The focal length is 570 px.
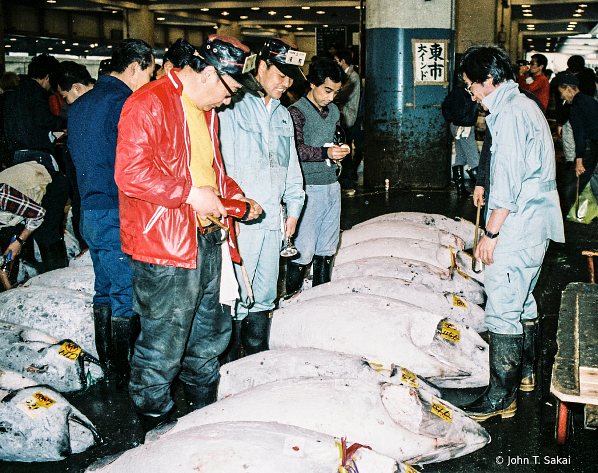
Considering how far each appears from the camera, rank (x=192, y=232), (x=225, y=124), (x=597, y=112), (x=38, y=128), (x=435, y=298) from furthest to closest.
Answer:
(x=597, y=112)
(x=38, y=128)
(x=435, y=298)
(x=225, y=124)
(x=192, y=232)

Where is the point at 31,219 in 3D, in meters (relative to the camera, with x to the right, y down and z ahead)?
(-2.11, -0.14, 4.48)

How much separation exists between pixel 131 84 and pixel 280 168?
985 millimetres

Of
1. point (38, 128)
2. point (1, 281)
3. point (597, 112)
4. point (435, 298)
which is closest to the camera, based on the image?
point (435, 298)

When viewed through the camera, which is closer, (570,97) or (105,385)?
(105,385)

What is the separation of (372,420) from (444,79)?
7420mm

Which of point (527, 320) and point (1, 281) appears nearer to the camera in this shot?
point (527, 320)

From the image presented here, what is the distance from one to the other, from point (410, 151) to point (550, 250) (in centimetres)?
344

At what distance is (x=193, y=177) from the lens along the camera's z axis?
2.32 m

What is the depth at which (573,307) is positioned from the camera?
2891 mm

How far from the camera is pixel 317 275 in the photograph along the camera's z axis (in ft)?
13.5

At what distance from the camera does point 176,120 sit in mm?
2197

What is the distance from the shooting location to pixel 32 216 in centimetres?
447

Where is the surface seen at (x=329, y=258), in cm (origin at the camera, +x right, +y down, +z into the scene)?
(22, 16, 412)

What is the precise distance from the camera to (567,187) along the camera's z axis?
23.9 ft

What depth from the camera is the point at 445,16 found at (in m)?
8.53

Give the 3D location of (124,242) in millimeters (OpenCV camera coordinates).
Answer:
(-710, 23, 2307)

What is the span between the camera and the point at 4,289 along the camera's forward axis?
436 centimetres

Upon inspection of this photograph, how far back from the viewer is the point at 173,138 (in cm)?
220

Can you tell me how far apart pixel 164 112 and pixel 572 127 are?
5.86m

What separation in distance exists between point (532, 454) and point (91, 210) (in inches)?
98.8

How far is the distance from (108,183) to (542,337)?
3.00 m

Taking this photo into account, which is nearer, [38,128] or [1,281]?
[1,281]
